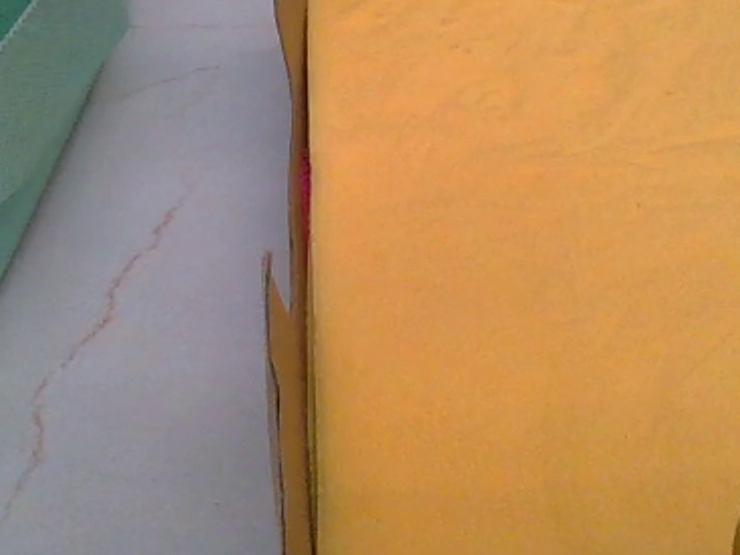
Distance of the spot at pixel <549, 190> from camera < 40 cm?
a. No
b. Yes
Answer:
b
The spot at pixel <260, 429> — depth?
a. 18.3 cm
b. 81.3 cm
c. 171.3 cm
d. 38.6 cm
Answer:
a
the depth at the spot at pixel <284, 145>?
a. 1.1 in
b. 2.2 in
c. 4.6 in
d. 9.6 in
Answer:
d
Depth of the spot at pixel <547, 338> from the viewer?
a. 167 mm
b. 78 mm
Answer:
a
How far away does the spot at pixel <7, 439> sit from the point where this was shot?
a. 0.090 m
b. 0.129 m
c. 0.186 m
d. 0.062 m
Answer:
c
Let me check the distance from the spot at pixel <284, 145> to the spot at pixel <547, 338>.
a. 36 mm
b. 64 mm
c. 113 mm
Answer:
c
